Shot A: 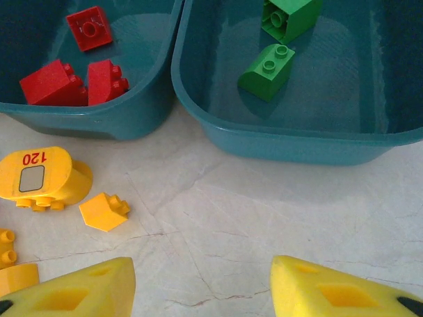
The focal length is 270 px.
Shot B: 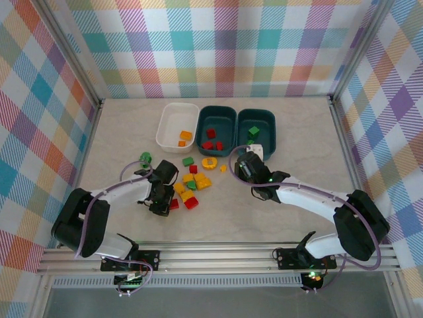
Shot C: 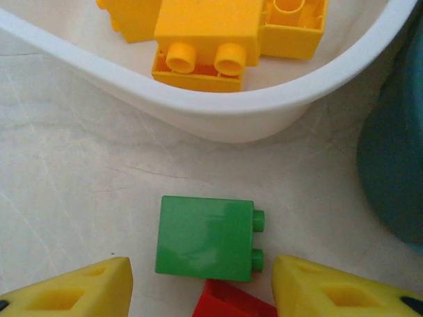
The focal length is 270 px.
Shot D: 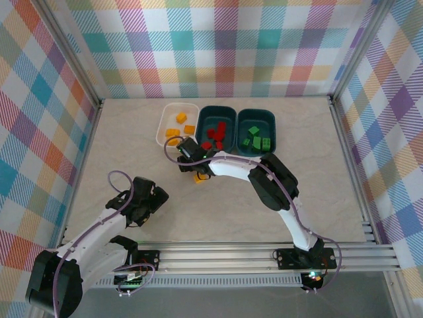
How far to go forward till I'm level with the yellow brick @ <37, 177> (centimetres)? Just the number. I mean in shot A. 10.4
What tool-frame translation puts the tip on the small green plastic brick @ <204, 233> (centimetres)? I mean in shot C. 0.1 right, then 0.0 up, then 1.9 forward
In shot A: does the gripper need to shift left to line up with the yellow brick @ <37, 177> yes
